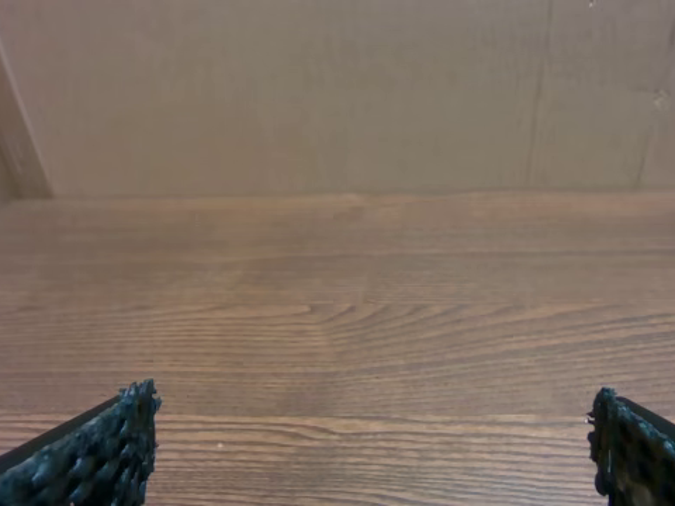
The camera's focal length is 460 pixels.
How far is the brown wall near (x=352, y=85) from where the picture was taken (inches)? Looking through the camera, the brown wall near (x=352, y=85) is about 22.1 inches away.
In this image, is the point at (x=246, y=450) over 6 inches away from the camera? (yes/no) Yes.
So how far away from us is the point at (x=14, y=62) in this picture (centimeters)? The distance from the camera to the point at (x=14, y=62) is 60.4 centimeters.
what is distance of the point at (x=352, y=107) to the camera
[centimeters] The range from the camera to the point at (x=352, y=107) is 57.4 centimeters.
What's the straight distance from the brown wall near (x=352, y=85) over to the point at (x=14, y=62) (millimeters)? A string stretched from the brown wall near (x=352, y=85) to the point at (x=14, y=62) would measure 422 millimeters.
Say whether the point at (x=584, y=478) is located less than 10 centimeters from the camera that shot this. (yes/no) No.
